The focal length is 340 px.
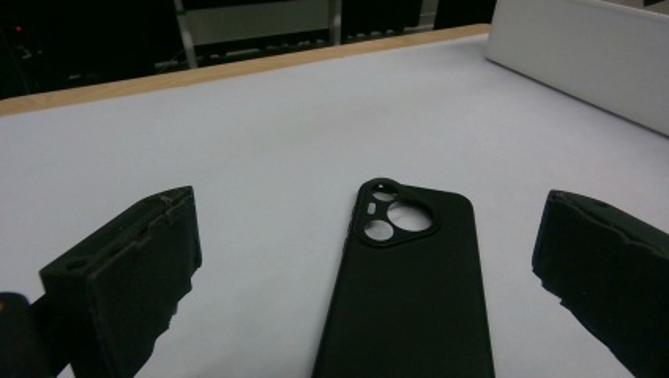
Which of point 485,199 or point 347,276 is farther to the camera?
point 485,199

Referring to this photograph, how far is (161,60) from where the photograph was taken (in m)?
1.78

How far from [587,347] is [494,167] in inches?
5.76

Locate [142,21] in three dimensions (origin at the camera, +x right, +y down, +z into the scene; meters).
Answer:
(-0.813, -0.714, 1.440)

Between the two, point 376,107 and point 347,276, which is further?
point 376,107

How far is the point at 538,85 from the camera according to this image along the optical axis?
40.5 centimetres

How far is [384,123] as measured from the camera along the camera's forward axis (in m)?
0.33

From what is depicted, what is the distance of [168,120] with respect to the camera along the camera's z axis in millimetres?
318

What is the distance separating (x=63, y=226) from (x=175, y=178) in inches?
2.87

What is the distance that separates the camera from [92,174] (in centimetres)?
25.4

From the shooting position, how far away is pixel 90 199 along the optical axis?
234mm

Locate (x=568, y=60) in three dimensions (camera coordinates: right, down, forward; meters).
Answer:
(0.255, -0.140, 0.370)

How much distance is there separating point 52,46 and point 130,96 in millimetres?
1742

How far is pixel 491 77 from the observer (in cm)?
41.8

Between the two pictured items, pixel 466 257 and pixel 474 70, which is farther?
pixel 474 70

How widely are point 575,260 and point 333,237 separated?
0.15 metres

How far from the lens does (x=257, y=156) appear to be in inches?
10.97
